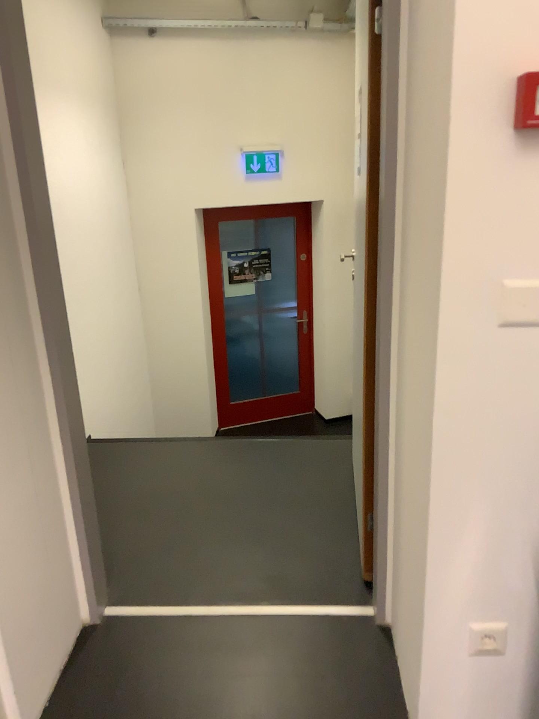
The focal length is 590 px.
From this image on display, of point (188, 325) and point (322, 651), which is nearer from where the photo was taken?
point (322, 651)

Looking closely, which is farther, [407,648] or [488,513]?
[407,648]

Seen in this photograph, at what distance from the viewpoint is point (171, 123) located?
14.9ft

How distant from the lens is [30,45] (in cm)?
294

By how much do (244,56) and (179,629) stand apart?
4.14m

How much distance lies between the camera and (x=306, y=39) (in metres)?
4.70

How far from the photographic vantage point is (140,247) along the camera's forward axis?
4707 millimetres

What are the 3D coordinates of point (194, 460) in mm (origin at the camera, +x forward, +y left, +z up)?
(2982, 375, -547)

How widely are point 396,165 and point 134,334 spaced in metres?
3.39

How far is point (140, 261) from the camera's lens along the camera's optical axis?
4.74m

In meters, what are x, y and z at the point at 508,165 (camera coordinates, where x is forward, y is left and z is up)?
(1.04, -0.42, 0.33)

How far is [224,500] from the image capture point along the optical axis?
2631 millimetres

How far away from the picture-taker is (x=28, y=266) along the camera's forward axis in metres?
1.55

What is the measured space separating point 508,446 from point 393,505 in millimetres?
563

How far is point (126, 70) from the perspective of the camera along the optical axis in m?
4.31

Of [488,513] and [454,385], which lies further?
[488,513]

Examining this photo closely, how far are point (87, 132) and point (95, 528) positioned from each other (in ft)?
8.70

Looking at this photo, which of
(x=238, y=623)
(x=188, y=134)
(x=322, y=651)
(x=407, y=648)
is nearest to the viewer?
(x=407, y=648)

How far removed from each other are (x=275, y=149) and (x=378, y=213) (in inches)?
134

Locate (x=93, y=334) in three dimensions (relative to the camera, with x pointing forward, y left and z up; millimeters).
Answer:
(3822, 1131, 112)

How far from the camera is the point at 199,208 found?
4.75 m

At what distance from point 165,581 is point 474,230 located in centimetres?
164

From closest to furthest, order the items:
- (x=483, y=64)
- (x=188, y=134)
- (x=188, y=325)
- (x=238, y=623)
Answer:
(x=483, y=64), (x=238, y=623), (x=188, y=134), (x=188, y=325)
